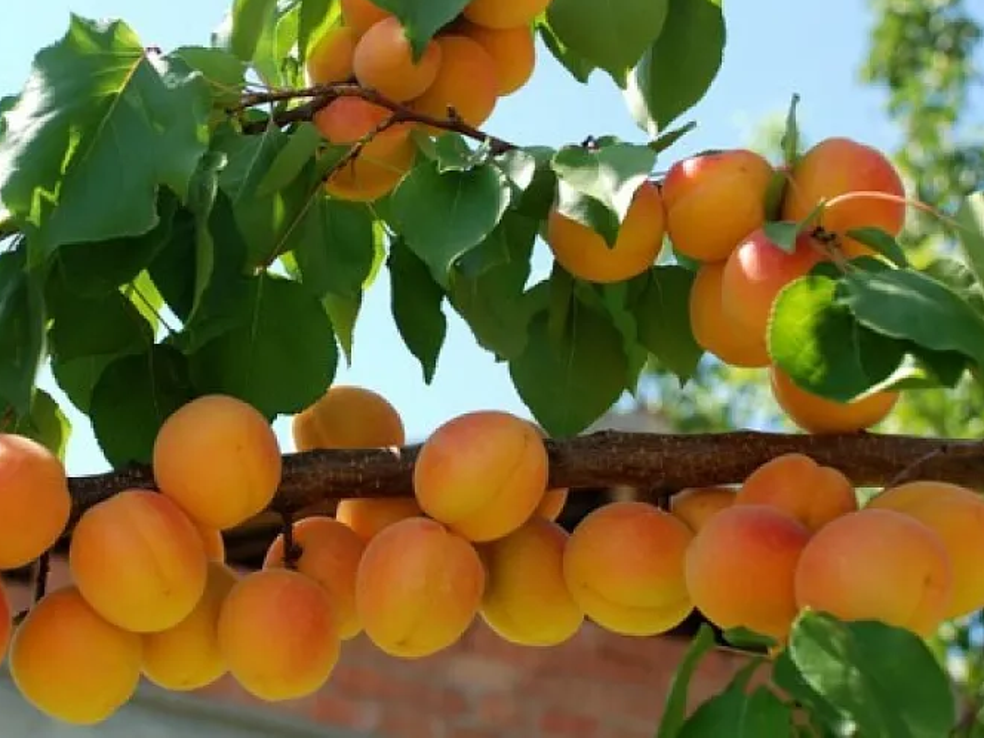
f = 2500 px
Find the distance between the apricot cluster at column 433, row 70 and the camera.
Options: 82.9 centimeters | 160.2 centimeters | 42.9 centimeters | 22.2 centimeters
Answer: 82.9 centimeters
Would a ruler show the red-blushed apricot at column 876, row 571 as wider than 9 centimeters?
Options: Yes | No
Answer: No
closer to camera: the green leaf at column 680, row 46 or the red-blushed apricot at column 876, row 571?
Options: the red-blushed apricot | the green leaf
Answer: the red-blushed apricot
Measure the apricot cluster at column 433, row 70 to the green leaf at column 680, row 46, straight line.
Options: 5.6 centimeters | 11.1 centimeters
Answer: 11.1 centimeters
